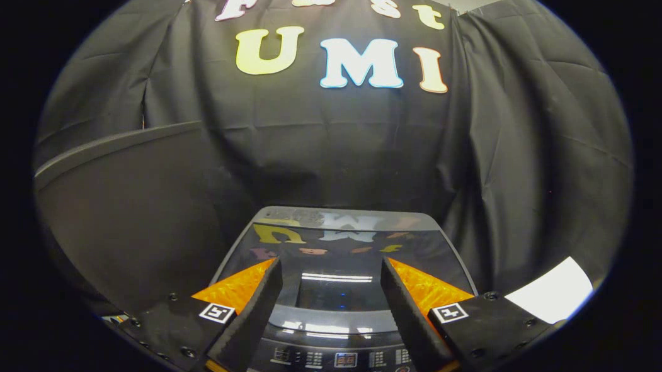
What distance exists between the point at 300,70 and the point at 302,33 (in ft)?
0.814

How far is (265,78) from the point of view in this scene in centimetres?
71.9

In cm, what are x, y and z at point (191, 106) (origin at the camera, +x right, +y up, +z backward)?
(-63.9, 40.0, -68.3)

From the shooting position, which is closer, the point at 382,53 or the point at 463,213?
the point at 382,53

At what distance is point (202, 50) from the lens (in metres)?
0.575

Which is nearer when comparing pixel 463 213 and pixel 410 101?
pixel 410 101

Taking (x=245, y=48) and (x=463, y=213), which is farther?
(x=463, y=213)

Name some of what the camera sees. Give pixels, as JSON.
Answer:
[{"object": "large dark curved panel", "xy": [122, 212]}, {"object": "top-loading washing machine", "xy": [337, 324]}, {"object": "control panel", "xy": [343, 363]}]

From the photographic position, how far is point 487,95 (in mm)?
619

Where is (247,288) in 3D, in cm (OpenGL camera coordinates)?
(-5.0, -7.1, -9.8)

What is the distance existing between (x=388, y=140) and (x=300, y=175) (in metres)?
0.420

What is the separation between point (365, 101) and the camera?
2.533 feet

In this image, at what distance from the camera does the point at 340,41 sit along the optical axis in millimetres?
677

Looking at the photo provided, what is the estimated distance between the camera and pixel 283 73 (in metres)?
0.722

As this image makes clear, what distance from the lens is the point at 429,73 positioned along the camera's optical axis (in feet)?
2.429

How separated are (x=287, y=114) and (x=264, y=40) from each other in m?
0.461

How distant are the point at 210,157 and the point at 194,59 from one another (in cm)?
57.2

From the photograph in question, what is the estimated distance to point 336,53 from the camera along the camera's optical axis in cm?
69.8
